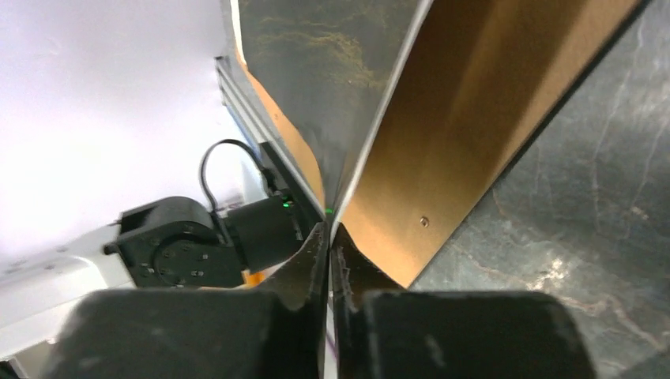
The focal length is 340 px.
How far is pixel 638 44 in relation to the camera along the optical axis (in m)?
0.07

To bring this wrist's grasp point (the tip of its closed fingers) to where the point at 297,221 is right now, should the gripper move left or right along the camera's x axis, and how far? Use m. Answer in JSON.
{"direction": "left", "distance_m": 0.030}

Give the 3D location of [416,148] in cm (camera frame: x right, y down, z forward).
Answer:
(3.6, -1.8, 14.6)

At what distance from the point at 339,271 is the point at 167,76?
1.657ft

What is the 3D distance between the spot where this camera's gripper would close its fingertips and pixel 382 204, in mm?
48

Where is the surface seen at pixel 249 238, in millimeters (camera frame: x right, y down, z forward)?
(-70, 39, 285)

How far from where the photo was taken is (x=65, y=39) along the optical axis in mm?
411

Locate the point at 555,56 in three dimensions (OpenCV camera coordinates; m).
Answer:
(0.056, -0.034, 0.085)

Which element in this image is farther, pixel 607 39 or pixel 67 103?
pixel 67 103

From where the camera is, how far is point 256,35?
0.954 feet

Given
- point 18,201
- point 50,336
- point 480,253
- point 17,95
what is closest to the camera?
point 480,253

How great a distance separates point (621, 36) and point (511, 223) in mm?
61

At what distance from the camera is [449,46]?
0.11 metres

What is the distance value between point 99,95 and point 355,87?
449 mm

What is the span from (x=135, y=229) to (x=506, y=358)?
276 millimetres

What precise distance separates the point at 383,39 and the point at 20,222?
63.5 cm

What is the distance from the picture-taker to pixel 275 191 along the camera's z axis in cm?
36.8

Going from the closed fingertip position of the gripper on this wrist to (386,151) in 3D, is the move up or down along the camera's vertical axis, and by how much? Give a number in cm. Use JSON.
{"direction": "up", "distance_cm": 3.6}

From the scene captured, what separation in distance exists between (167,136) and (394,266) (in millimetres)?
479

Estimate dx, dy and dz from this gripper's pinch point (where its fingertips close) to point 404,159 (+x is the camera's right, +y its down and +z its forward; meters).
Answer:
(0.034, -0.031, 0.006)

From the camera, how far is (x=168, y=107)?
1.705 ft

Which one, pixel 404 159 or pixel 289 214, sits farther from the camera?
pixel 289 214

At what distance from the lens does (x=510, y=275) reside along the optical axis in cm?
12.2

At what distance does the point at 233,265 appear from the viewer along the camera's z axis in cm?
27.3

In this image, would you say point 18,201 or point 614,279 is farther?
point 18,201

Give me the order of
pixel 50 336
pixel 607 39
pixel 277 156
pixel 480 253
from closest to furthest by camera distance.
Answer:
pixel 607 39, pixel 480 253, pixel 50 336, pixel 277 156

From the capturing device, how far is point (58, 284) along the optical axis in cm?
23.7
